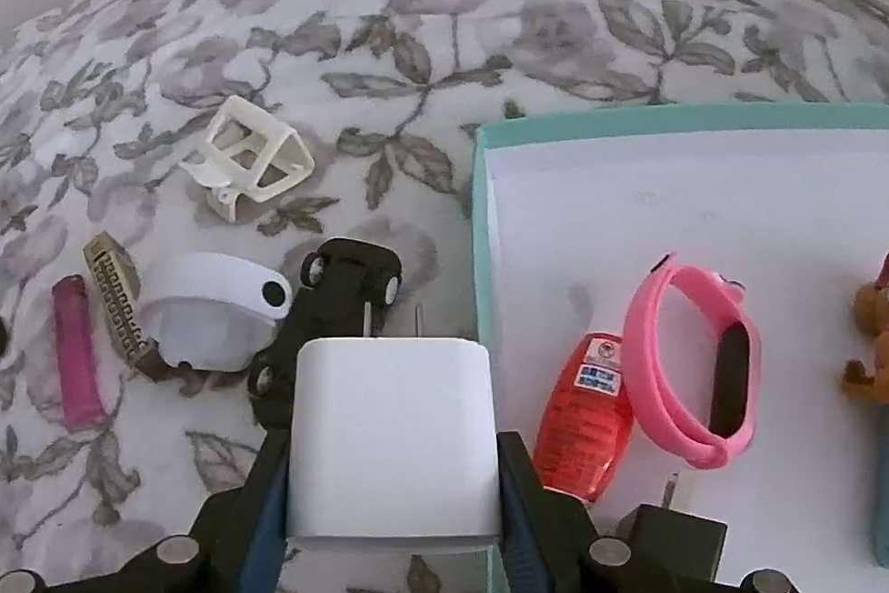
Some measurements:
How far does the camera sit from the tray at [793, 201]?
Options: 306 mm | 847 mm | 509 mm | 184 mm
184 mm
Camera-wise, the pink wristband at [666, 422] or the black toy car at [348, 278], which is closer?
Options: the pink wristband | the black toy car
the pink wristband
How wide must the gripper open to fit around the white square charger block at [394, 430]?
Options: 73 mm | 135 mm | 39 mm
39 mm
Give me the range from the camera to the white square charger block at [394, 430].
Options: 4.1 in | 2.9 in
4.1 in
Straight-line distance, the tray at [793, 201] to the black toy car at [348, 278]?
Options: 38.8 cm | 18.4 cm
18.4 cm
